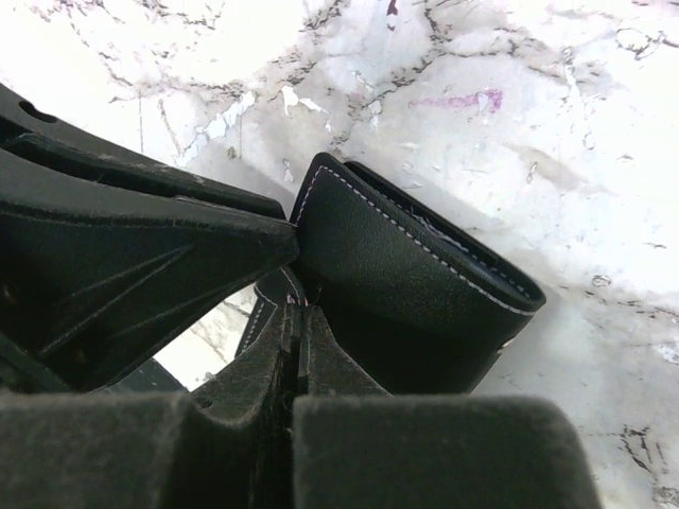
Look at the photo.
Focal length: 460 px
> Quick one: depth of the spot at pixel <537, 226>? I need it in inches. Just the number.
4.9
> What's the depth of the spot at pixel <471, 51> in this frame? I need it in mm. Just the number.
121
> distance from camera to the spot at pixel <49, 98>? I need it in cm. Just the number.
26.5
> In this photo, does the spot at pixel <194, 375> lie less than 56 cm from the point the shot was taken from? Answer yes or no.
Yes.
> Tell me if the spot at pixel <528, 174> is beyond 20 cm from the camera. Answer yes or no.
No.
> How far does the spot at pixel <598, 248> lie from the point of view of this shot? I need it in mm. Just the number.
116
